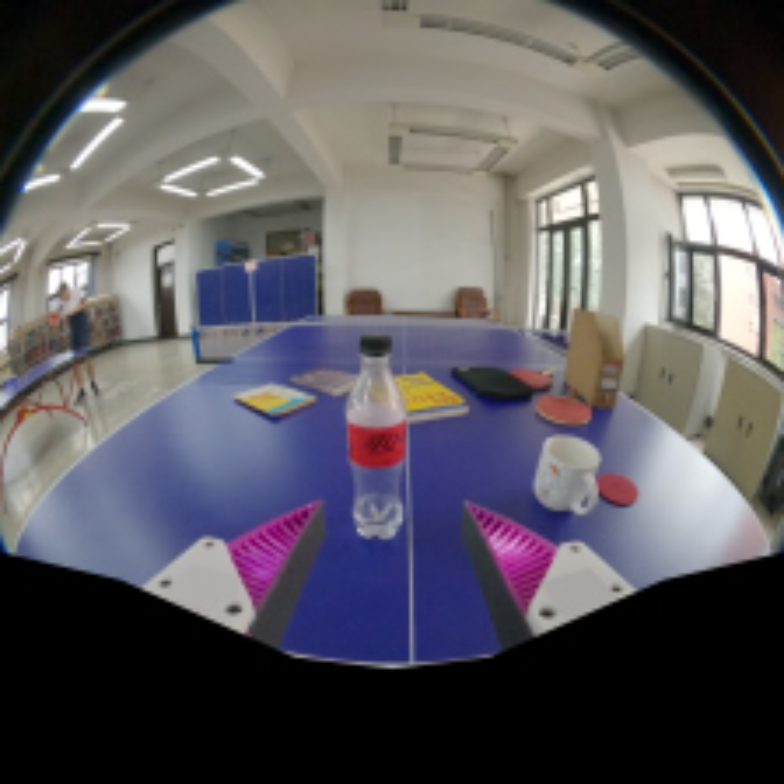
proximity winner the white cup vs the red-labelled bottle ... The red-labelled bottle.
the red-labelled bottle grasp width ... 2.2 inches.
